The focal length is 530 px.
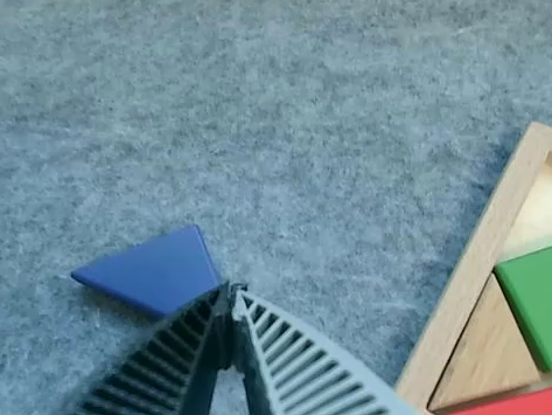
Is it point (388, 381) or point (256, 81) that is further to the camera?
point (256, 81)

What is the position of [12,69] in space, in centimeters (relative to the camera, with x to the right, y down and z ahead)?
(-11.7, -6.1, 23.3)

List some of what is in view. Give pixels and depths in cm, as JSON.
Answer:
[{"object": "wood-coloured triangle", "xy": [486, 351], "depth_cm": 16.3}, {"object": "tray", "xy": [470, 274], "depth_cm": 17.4}]

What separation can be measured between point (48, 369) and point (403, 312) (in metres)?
0.121

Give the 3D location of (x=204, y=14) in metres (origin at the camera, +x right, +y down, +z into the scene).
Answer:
(-0.032, -0.087, 0.241)

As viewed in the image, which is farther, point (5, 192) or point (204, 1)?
point (204, 1)

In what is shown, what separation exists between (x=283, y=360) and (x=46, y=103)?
0.175 meters

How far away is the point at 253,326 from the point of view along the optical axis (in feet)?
0.365

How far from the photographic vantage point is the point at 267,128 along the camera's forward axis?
21.2cm

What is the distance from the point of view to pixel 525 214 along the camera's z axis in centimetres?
18.8

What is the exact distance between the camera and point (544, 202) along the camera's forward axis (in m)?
0.190

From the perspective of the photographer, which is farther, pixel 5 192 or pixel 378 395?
pixel 5 192

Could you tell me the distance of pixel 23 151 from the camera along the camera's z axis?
0.214 m

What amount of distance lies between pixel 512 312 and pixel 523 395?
0.082ft

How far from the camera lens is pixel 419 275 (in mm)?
183

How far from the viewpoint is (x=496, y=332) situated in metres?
0.165

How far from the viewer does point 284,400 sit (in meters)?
0.088

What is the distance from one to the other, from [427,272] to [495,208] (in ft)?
0.104
